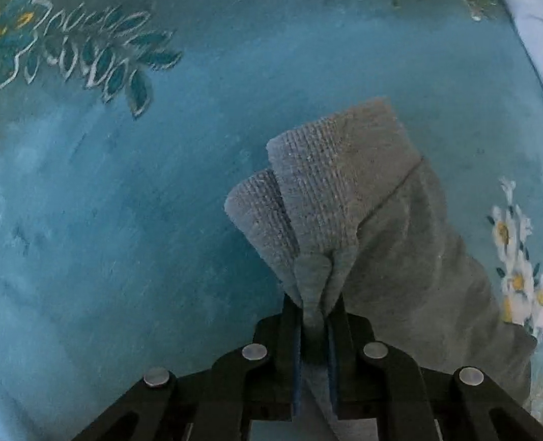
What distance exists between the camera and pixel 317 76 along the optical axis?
0.183 meters

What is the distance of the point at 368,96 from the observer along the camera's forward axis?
0.196 meters

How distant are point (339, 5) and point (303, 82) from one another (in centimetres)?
8.6

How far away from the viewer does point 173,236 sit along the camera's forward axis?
0.150 meters

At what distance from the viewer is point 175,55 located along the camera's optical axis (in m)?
0.154

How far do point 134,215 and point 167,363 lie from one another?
7.6 centimetres

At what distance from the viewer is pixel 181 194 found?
15.2 centimetres

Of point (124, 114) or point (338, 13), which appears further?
point (338, 13)

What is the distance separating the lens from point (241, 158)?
0.164 m

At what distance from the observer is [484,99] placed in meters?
0.247

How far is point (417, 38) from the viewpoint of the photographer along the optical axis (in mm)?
219

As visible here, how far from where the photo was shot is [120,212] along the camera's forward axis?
5.57 inches

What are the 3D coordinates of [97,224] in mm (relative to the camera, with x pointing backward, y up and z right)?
(-137, -3, -86)

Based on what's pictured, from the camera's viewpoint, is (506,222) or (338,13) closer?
(338,13)

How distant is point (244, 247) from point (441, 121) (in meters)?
0.189

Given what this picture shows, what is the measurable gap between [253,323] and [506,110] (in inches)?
13.44

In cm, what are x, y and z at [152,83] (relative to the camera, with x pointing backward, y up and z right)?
(-14.9, 7.3, -6.6)

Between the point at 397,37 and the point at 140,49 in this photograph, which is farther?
the point at 397,37

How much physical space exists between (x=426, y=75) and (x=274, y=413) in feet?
0.862

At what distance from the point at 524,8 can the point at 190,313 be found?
582 mm

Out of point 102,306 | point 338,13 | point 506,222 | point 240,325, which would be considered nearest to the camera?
point 102,306

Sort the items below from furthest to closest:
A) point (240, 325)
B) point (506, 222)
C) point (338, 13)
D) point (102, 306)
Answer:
point (506, 222) → point (338, 13) → point (240, 325) → point (102, 306)

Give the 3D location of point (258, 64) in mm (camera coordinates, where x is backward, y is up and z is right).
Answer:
(-170, 93, -10)
